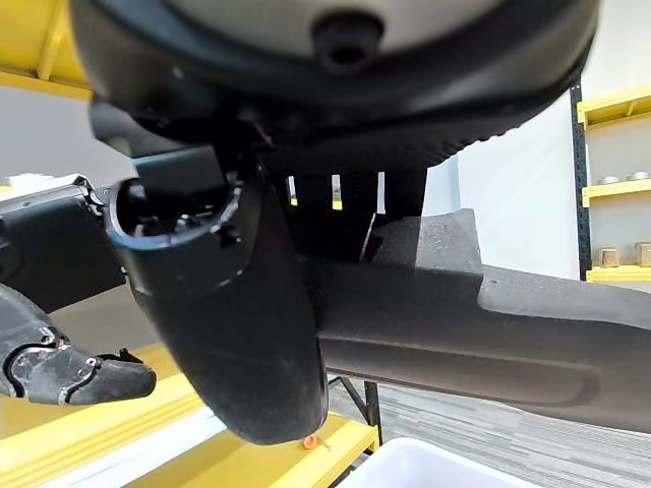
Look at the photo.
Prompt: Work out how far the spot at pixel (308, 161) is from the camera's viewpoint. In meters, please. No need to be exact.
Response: About 0.08 meters.

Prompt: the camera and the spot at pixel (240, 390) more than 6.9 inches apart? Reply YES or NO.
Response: NO

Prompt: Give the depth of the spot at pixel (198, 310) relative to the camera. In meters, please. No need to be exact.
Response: Close to 0.07 meters.

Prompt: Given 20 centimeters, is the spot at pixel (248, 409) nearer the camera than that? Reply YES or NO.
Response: YES

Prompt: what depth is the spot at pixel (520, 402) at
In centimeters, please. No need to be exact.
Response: Looks like 11 centimeters.

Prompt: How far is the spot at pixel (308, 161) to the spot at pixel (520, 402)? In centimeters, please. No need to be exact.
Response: About 11 centimeters, straight-line.

